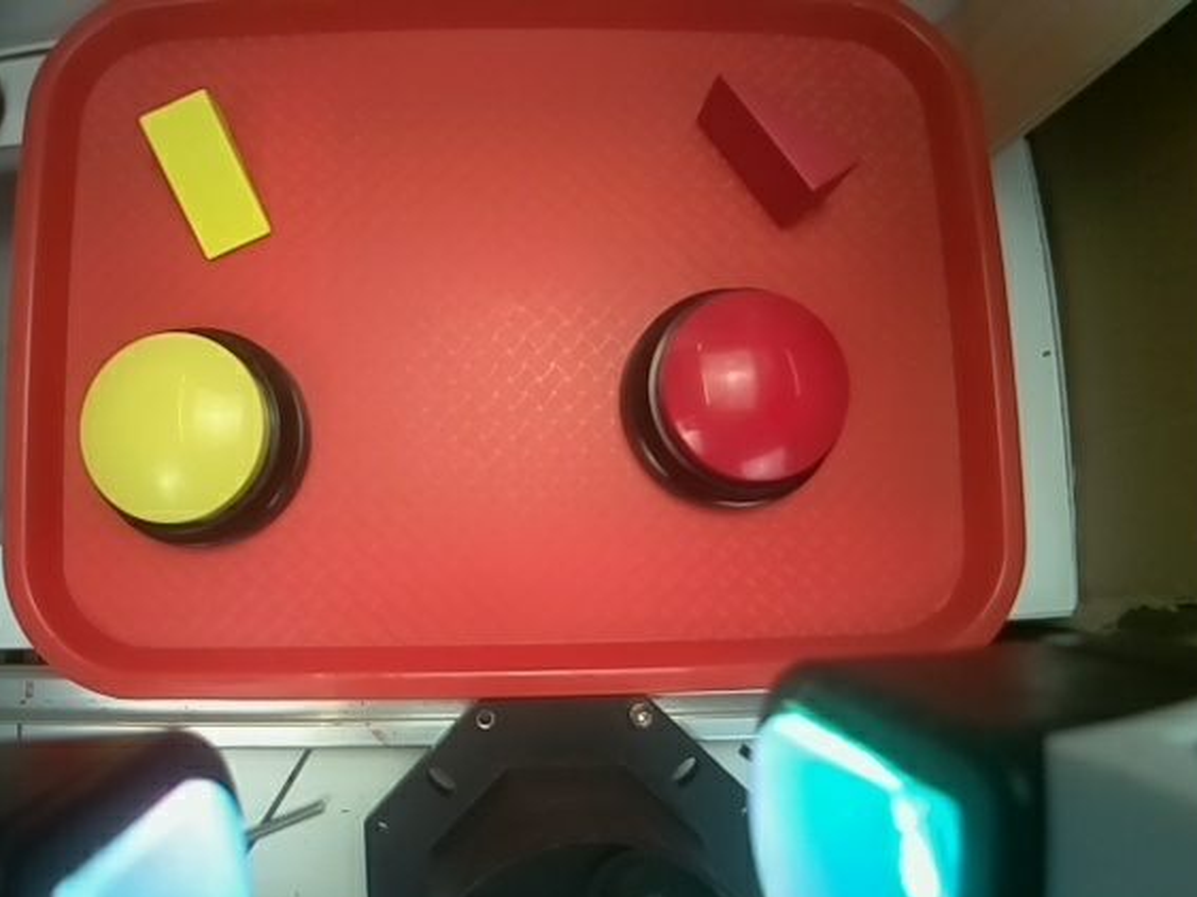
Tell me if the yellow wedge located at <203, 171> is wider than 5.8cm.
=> no
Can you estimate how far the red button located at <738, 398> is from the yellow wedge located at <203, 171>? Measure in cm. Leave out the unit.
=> 24
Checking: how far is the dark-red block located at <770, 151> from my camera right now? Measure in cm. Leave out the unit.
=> 27
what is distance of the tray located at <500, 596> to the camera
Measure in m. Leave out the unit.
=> 0.28
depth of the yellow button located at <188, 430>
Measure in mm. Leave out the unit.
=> 252
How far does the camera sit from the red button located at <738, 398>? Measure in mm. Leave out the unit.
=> 254
